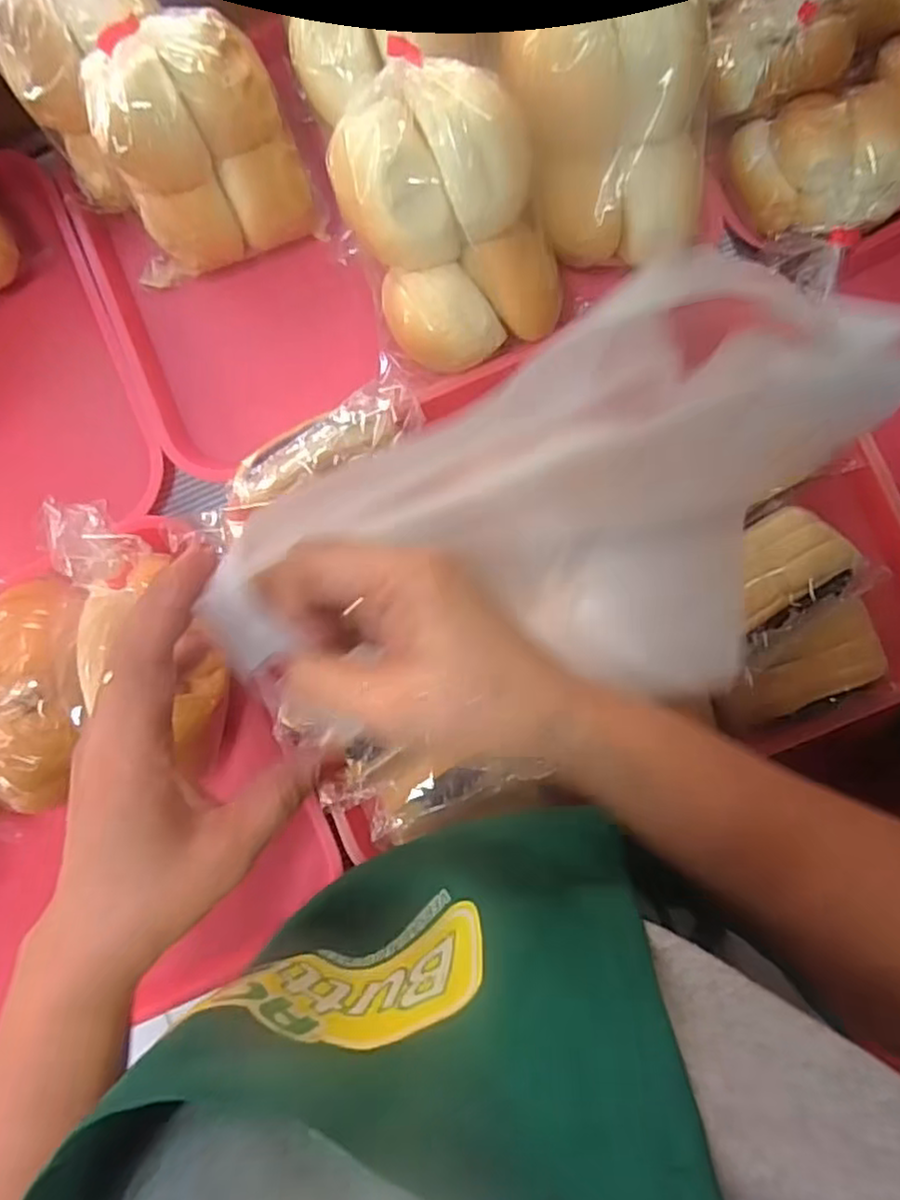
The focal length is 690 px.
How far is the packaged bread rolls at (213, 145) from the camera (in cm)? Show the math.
Endpoints: (132, 15), (232, 266)
True size ≈ 17.1 cm
Apparent size = √((232 − 132)² + (266 − 15)²) = 270 px
Distance = focal length × true size ÷ apparent size = 690 × 17.1 ÷ 270 = 43.7 cm
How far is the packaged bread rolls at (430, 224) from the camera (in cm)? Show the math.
Endpoints: (387, 34), (508, 339)
True size ≈ 19.0 cm
Apparent size = √((508 − 387)² + (339 − 34)²) = 328 px
Distance = focal length × true size ÷ apparent size = 690 × 19.0 ÷ 328 = 40.0 cm
